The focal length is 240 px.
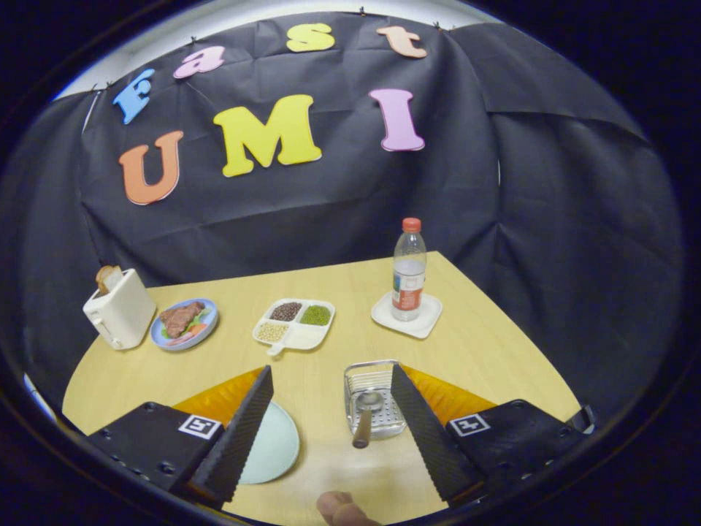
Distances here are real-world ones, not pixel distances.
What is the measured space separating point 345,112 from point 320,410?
949 millimetres

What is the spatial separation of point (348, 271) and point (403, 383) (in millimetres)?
588

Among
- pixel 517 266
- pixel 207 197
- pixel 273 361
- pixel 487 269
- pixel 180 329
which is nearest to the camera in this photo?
pixel 273 361

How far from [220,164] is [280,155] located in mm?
220

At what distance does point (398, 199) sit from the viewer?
2.786 feet

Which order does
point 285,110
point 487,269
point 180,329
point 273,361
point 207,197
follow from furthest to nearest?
point 487,269, point 207,197, point 285,110, point 180,329, point 273,361

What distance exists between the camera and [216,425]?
2.22 inches

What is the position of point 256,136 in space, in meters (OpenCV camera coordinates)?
(-0.316, -0.506, 0.655)

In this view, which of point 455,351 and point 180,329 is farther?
point 180,329

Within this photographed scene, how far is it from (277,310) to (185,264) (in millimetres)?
572

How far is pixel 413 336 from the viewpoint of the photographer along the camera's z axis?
1.384 feet

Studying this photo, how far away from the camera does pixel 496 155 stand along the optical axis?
27.91 inches

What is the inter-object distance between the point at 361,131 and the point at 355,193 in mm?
268

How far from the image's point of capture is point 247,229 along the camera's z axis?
78.6cm

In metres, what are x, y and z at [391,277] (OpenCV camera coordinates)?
(0.112, 0.047, 0.646)

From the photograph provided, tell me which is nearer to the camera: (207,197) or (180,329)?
(180,329)

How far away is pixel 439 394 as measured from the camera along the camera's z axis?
9.5 cm

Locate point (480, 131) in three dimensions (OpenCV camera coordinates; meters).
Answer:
(0.525, -0.597, 0.676)

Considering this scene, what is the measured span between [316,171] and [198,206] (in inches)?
17.84

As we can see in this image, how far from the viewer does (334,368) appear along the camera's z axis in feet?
1.183

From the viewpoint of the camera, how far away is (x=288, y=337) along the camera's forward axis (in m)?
0.425

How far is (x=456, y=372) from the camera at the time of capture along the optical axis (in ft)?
1.078

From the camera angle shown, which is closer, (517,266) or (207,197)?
(207,197)
